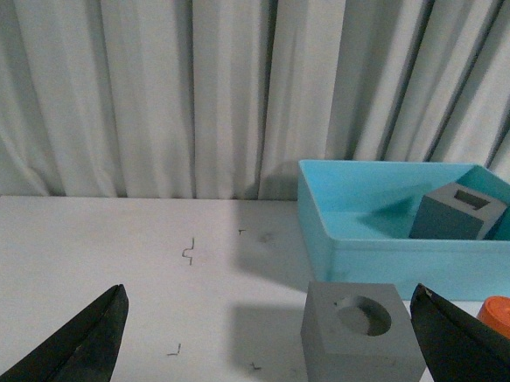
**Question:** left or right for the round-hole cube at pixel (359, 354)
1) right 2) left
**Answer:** 1

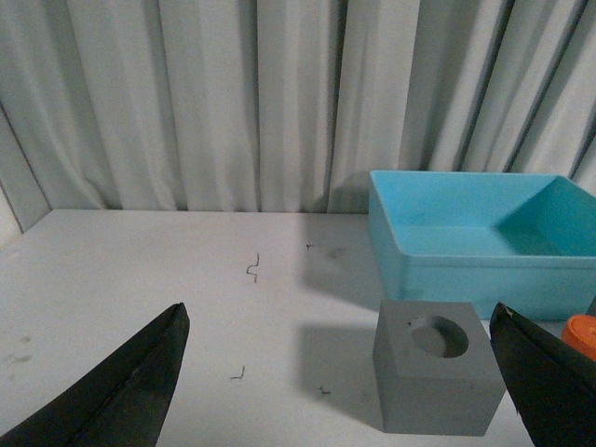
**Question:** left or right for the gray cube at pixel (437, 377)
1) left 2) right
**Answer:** 2

